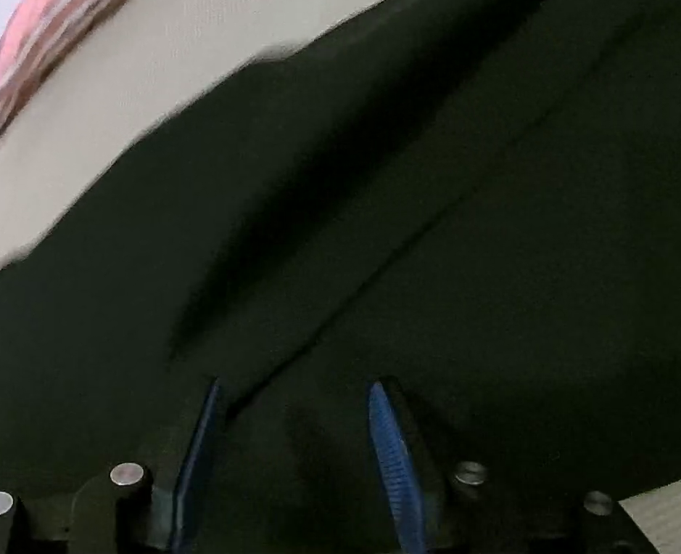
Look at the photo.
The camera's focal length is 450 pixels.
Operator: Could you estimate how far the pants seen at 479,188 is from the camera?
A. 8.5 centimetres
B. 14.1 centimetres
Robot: B
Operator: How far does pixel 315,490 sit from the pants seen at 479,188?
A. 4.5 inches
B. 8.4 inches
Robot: A
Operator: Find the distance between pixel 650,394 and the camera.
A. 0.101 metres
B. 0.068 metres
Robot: A
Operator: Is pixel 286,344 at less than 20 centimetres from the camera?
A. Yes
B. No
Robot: A
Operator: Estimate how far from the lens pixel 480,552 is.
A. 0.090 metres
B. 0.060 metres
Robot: B
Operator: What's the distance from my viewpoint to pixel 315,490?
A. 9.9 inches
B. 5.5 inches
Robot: B
